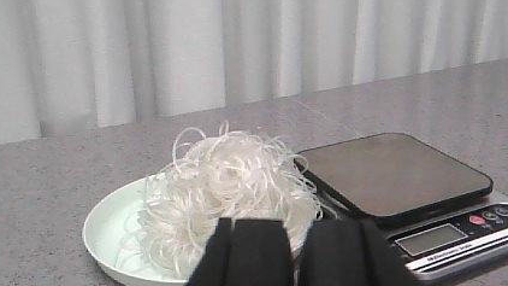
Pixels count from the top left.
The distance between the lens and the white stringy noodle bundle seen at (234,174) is 17 inches.
